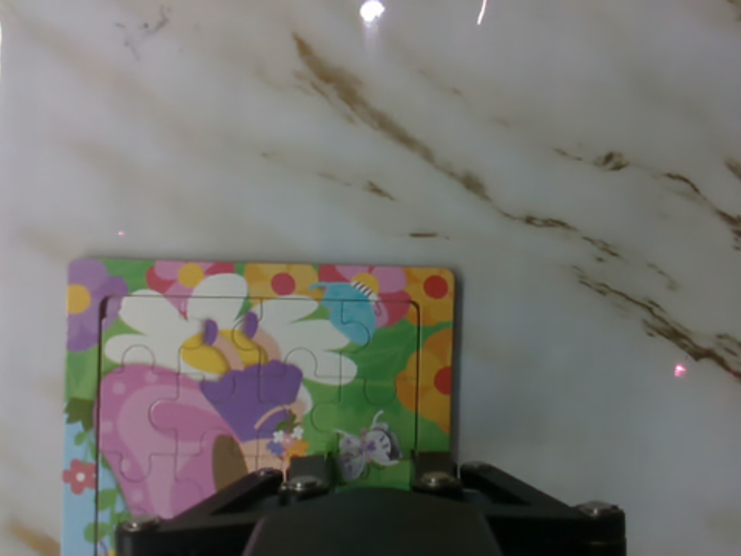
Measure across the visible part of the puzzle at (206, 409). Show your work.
Physical size ≈ 14.7 cm
Opposite edges: (67, 406), (449, 415)
Apparent size = √((449 − 67)² + (415 − 406)²) = 382 px
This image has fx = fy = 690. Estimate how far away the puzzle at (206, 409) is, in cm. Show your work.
Depth = focal length × physical size ÷ apparent size = 690 × 14.7 ÷ 382 = 26.6 cm
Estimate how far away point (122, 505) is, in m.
0.27
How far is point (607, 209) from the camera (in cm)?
26.8
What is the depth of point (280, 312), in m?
0.27
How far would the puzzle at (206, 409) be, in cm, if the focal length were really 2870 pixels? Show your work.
Depth = focal length × physical size ÷ apparent size = 2870 × 14.7 ÷ 382 = 110.4 cm
